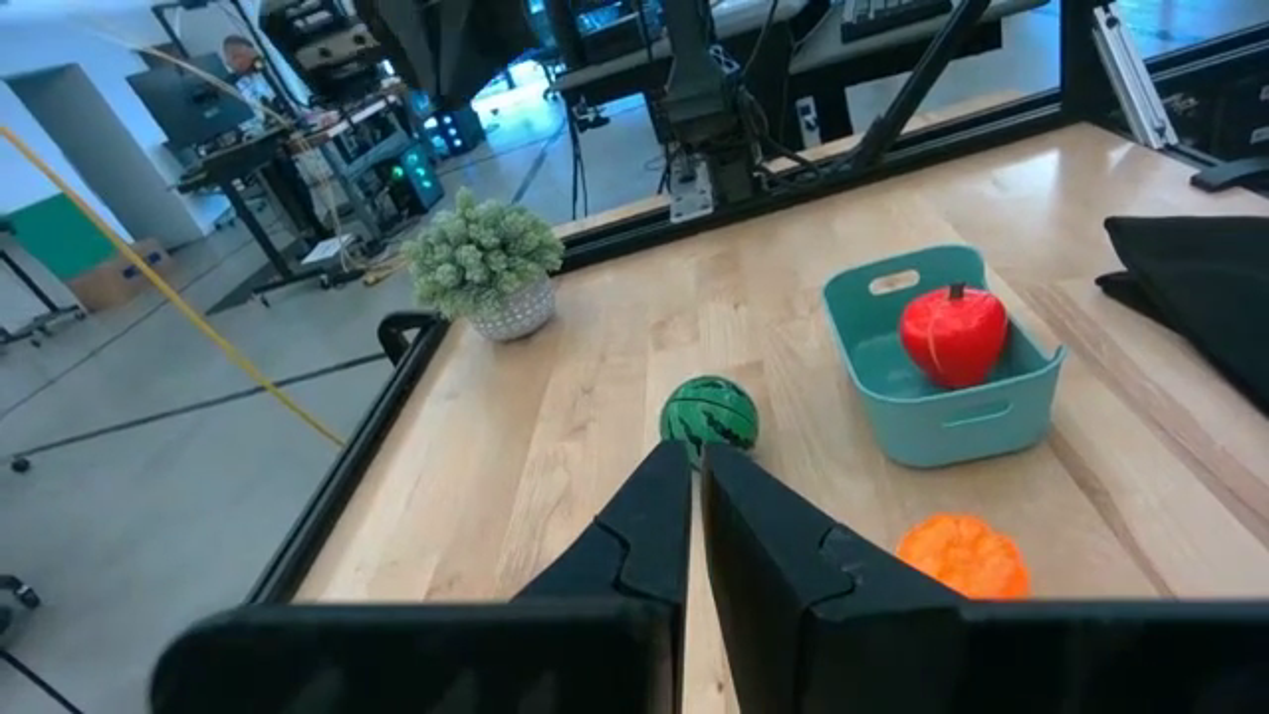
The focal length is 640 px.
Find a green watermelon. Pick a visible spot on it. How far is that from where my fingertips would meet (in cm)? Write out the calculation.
Where the fingertips would meet: at (699, 475), depth ~ 11.0 cm
Green watermelon: at (706, 413), depth ~ 37.5 cm
Forward = object depth - fingertip depth = 37.5 - 11.0 = 26.5 cm
Right of the fingertips ~ 2.9 cm
Down from the fingertips ~ 1.0 cm
Total distance = sqrt(forward**2 + right**2 + down**2) = sqrt(26.5**2 + 2.9**2 + 1.0**2) = 26.7 cm
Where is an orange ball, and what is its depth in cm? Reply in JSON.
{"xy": [954, 548], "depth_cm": 27.1}
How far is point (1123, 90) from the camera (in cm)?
58.9
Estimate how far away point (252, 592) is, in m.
0.437
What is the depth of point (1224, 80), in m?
0.635
